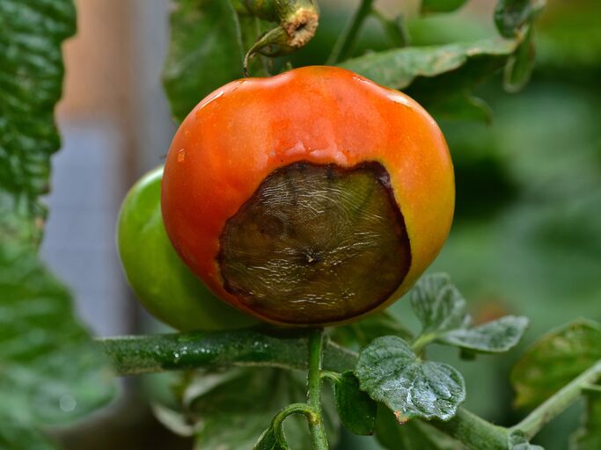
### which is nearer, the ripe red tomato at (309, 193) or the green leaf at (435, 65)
The ripe red tomato is in front.

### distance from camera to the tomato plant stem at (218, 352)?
Maybe 32.9 cm.

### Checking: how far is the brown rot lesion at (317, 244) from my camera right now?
Looks like 29.3 cm.

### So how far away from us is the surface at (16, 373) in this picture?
It's 23.1 cm away.

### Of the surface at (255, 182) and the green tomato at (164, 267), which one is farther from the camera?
Farther: the green tomato at (164, 267)

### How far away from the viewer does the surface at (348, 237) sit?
Roughly 29.5 cm.

